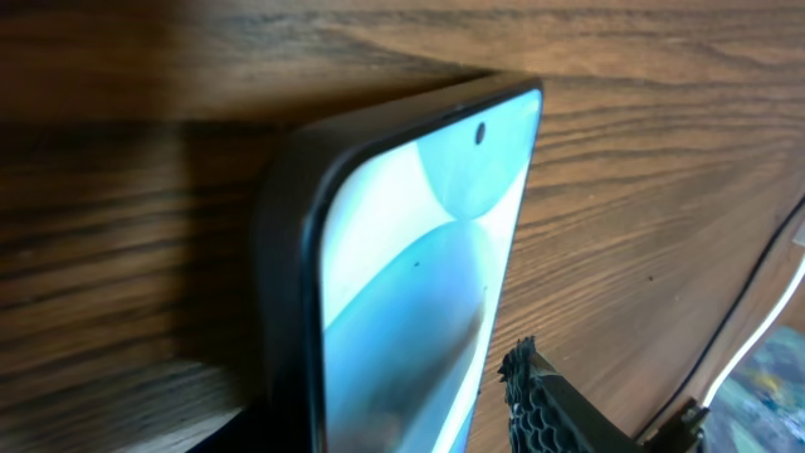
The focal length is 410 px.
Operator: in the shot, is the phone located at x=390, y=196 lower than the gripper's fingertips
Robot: No.
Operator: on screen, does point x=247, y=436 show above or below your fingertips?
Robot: In the picture, point x=247, y=436 is below the fingertips.
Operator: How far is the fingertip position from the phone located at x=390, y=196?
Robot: The phone located at x=390, y=196 sits 51 mm from the gripper's fingertips.
